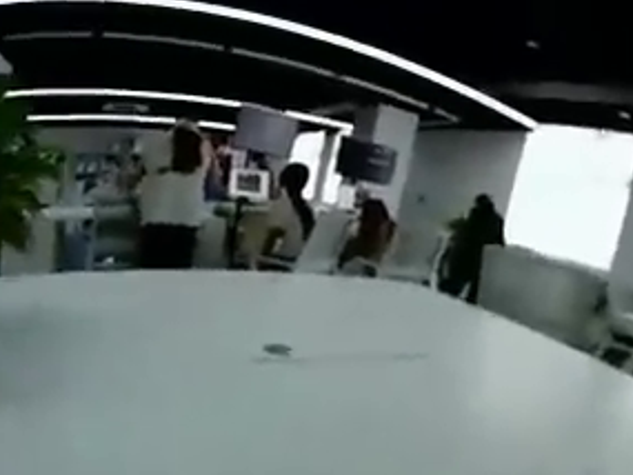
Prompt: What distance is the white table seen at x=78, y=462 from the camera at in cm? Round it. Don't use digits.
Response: Thirty centimetres

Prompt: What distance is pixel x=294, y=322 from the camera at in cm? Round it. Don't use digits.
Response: Seventy-five centimetres

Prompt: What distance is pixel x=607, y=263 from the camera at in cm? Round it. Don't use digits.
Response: Four hundred forty centimetres

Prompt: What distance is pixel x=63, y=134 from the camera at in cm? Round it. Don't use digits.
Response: Five hundred seventy-five centimetres

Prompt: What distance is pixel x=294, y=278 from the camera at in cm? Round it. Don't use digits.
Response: One hundred sixteen centimetres

